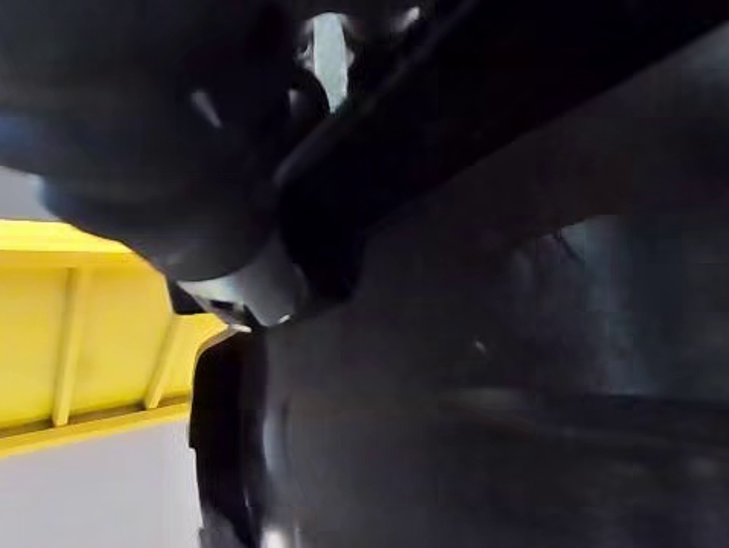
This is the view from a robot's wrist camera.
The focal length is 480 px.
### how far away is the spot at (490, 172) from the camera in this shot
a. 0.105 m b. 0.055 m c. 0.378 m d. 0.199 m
a.

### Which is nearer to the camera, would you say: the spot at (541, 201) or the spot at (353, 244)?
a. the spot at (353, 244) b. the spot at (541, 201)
b.

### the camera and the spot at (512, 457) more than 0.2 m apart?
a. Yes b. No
b.

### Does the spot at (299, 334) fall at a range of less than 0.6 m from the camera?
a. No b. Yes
b.

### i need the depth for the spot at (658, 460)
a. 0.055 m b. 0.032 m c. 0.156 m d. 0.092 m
d.

